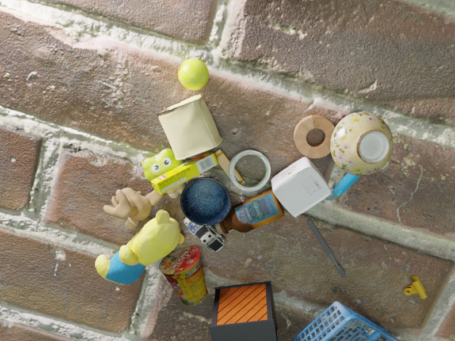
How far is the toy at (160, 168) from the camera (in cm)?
119.6
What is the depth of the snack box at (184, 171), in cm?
116.3
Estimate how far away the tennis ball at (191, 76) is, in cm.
111.9
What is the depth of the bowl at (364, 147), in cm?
113.1
